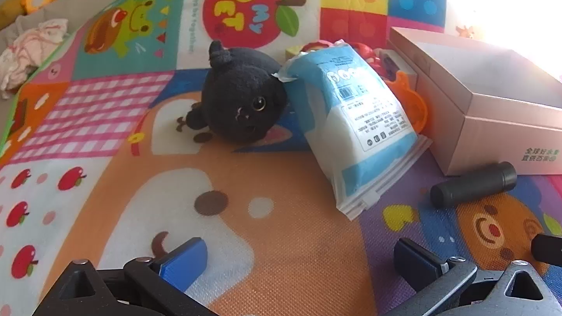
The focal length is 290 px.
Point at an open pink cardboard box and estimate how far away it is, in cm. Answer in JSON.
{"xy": [494, 117], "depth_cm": 17.1}
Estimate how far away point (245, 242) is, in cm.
16.0
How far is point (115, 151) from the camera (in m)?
0.228
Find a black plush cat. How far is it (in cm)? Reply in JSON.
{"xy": [240, 100], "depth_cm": 19.2}
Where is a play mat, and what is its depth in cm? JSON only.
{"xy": [104, 133], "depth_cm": 25.3}
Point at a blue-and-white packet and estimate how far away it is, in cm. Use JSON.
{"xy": [353, 125], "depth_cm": 17.2}
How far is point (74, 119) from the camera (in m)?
0.282
